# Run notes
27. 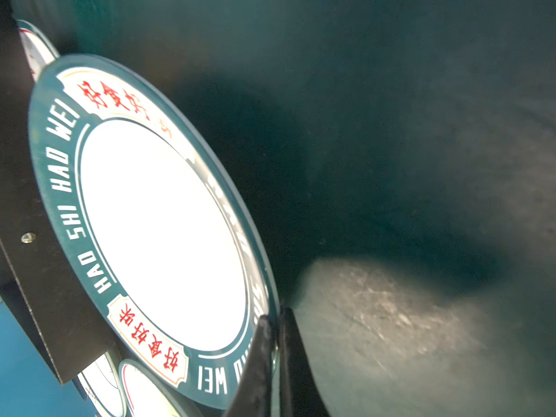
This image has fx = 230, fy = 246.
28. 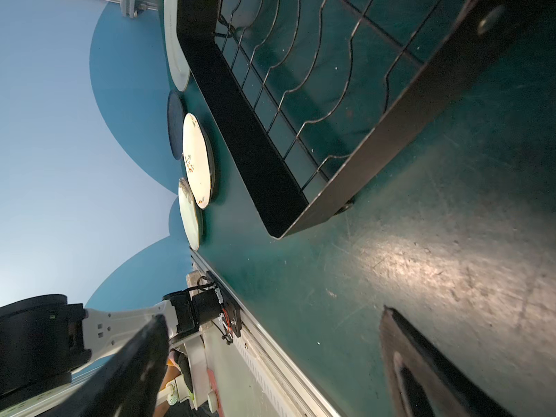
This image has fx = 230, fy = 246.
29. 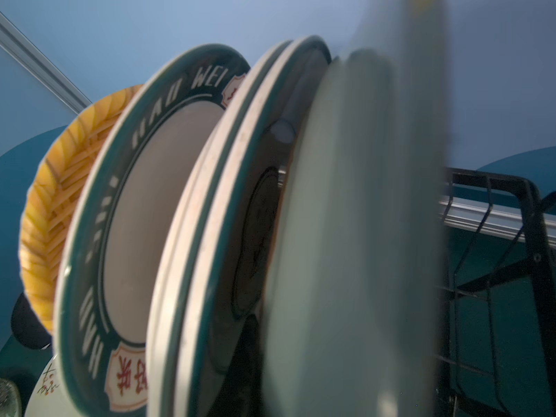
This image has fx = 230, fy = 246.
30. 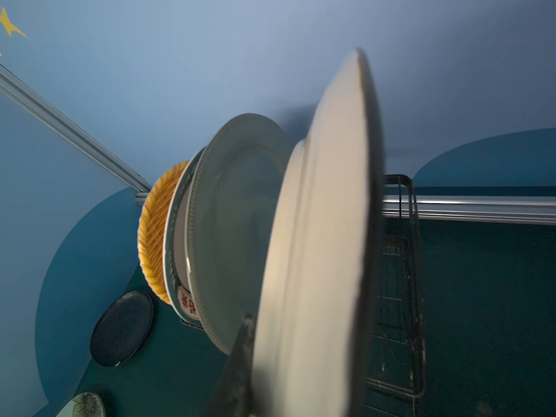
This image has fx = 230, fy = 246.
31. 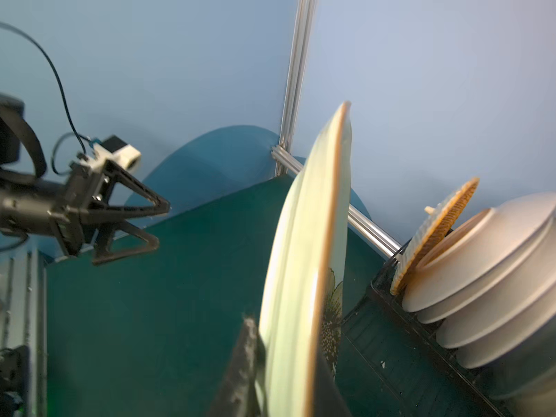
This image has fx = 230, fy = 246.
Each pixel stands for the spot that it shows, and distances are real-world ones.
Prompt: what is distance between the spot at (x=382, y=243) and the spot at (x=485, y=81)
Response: 0.351 m

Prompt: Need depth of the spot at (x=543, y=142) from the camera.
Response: 0.363 m

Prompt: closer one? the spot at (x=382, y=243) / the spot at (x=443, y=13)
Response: the spot at (x=443, y=13)

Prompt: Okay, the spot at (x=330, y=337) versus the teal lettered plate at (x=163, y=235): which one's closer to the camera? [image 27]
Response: the spot at (x=330, y=337)

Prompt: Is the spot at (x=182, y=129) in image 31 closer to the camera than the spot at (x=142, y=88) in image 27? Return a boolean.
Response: false

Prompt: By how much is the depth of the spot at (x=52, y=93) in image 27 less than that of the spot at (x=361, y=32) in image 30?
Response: 0.146 m

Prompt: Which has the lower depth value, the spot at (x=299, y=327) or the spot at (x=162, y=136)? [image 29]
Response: the spot at (x=299, y=327)

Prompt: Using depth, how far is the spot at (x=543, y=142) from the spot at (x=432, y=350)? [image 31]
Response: 0.339 m

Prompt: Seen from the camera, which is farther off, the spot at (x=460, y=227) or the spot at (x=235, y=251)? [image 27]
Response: the spot at (x=235, y=251)

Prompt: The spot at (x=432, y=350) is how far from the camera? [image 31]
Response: 0.278 m

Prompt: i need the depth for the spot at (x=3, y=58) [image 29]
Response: 0.399 m

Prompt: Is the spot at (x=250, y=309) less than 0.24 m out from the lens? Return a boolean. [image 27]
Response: true

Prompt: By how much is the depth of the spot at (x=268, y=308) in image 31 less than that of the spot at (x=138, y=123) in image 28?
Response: 0.599 m

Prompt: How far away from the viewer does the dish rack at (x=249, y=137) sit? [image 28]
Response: 0.231 m

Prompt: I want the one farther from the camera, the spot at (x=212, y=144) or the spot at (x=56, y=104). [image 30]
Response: the spot at (x=56, y=104)

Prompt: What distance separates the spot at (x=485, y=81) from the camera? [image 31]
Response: 0.384 m

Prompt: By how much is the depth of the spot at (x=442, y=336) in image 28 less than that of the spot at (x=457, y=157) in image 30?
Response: 0.218 m

